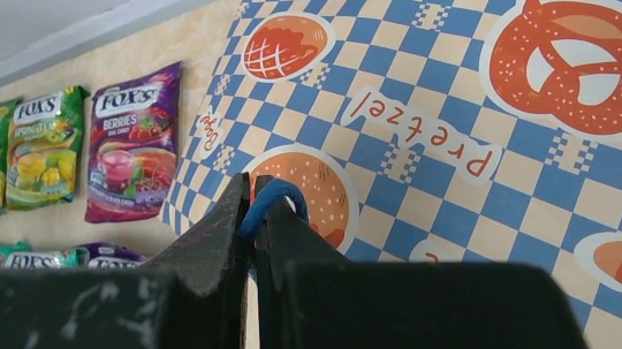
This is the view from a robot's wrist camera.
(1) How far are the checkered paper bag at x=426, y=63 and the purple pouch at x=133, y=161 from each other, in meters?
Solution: 0.373 meters.
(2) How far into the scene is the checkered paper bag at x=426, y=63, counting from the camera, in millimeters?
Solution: 155 millimeters.
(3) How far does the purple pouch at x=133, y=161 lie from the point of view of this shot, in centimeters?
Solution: 46.8 centimeters.
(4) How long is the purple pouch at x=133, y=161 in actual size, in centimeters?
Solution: 15.7 centimeters.
